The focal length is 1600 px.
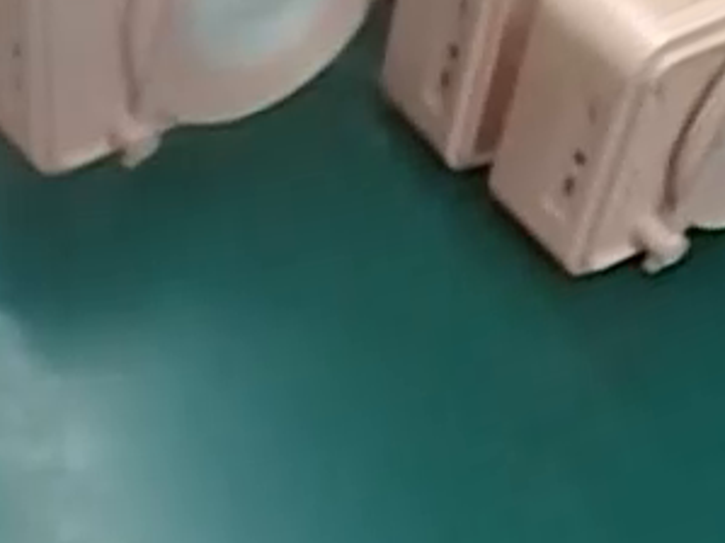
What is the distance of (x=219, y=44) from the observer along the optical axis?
1.682 feet

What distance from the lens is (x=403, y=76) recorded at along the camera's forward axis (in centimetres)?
51.5

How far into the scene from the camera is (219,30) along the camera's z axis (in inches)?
20.00

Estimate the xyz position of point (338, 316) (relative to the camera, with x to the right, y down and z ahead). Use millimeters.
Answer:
(-7, 14, 482)

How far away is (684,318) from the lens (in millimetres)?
498

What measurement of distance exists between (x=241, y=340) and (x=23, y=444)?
73mm

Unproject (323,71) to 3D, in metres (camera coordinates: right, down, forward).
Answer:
(-0.013, -0.068, 0.544)

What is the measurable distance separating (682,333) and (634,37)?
4.03 inches

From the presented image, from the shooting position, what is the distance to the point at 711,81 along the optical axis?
0.458 meters

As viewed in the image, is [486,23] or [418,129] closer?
[486,23]

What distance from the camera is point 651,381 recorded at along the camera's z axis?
47.4 cm

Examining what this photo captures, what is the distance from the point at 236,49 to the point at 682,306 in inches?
6.48

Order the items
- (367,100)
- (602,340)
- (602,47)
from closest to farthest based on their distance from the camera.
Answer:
(602,47)
(602,340)
(367,100)

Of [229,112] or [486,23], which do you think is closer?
[486,23]

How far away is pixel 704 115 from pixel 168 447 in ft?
0.598

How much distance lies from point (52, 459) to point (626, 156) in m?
0.185

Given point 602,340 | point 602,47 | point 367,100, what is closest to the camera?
point 602,47

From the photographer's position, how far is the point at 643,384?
18.62 inches

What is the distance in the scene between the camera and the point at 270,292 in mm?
495

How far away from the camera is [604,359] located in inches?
18.95

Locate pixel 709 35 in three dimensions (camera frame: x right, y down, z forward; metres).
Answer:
(0.097, -0.066, 0.449)

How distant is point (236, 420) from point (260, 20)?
0.451 ft
